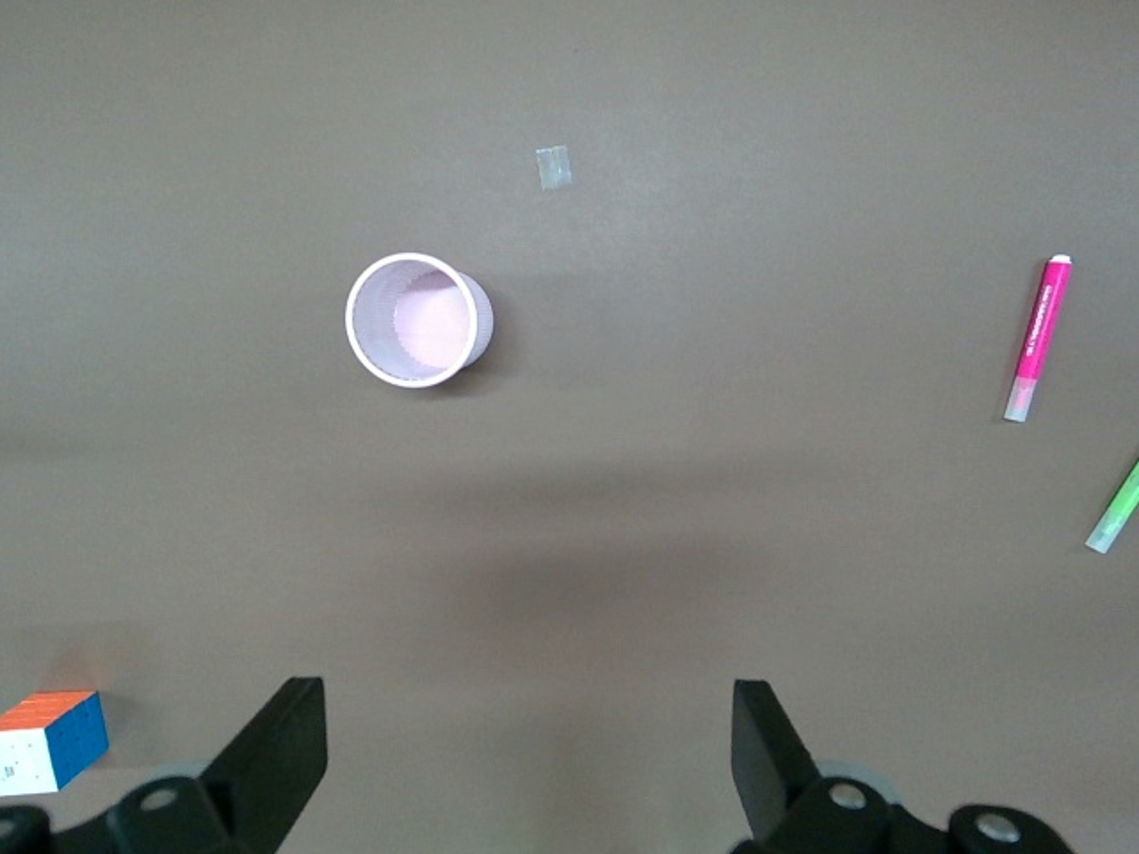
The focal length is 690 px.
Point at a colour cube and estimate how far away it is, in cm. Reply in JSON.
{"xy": [52, 741], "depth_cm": 56.9}
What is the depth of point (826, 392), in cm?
55.3
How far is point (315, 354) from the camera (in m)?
0.560
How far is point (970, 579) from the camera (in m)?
0.580
